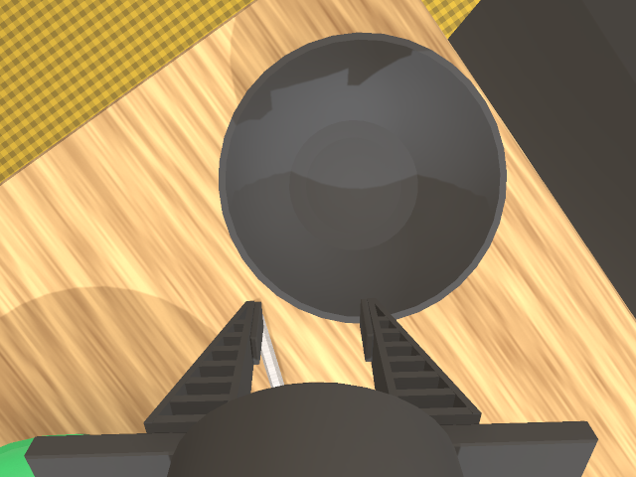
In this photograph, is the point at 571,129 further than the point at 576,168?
No

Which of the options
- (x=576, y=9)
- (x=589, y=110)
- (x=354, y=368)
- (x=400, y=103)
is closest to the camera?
(x=400, y=103)

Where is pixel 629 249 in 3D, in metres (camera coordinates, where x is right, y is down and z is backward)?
(0.575, 0.021, -0.866)

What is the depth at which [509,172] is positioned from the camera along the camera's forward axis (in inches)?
9.86

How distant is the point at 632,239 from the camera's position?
83.8 cm

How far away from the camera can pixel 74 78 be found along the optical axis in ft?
3.58

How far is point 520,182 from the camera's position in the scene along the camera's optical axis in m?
0.25

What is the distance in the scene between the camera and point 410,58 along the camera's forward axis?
0.21 m

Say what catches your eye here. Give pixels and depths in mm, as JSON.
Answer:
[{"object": "bowl", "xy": [362, 176], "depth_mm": 244}]

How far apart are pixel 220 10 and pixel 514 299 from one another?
1065 millimetres

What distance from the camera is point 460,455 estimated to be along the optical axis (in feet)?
0.36

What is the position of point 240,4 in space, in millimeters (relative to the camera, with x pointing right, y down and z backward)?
(-179, -545, -1095)

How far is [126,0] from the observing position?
1.08m

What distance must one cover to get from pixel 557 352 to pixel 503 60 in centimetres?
72.3

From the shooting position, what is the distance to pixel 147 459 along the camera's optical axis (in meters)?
0.11

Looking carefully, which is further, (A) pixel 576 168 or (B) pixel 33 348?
(A) pixel 576 168

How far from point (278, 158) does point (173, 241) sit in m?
0.07

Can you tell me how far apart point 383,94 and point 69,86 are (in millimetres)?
1092
